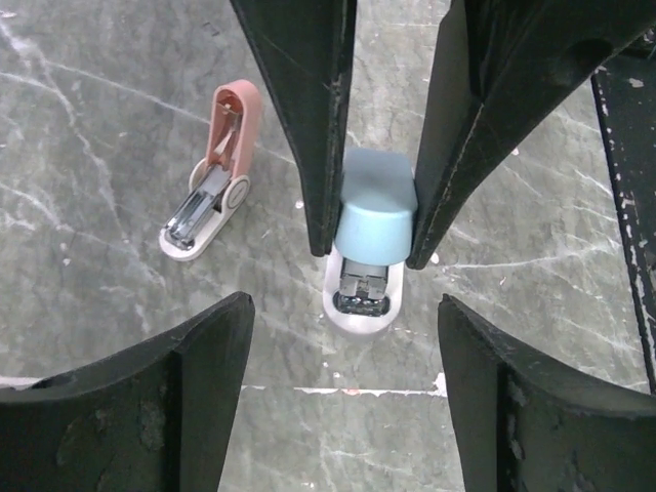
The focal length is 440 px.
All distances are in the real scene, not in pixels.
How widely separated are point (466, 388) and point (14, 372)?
0.26m

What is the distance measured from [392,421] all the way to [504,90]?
215mm

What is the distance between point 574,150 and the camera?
1.038 feet

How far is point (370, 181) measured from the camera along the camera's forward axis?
0.411 feet

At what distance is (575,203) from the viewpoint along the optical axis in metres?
0.30

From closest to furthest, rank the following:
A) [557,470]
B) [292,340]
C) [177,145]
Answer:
[557,470] → [292,340] → [177,145]

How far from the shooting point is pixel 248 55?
339 millimetres

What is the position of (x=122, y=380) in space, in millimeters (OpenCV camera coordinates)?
(-35, 23, 78)

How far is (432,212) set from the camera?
109mm

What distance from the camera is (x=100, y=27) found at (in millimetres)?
345

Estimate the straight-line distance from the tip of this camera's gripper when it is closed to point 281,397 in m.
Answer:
0.13

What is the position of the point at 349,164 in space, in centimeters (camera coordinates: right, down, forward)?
(0.7, -2.5, 13.4)

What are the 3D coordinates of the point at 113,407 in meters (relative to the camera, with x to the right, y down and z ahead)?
(-0.032, 0.024, 0.069)

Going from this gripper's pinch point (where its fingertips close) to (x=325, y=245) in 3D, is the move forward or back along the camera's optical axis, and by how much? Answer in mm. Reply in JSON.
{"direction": "back", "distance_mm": 24}

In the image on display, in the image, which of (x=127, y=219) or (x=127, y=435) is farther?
(x=127, y=219)

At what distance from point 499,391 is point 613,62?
379 mm

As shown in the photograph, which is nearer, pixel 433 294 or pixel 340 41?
pixel 340 41

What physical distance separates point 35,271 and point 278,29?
0.888 feet

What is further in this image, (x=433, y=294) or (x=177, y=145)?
(x=177, y=145)

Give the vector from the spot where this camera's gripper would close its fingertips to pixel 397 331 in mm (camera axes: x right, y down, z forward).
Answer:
(37, 34, 118)

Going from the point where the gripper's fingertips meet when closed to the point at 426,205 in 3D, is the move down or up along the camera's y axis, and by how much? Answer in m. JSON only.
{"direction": "up", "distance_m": 0.029}

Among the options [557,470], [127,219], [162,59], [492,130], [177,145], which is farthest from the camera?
[162,59]

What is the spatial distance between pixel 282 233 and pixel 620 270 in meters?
0.23

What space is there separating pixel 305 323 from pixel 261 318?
0.087 ft

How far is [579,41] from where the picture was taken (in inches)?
2.55

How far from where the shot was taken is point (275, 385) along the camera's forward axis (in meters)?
0.26

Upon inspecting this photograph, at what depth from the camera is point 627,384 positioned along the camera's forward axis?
0.26 meters
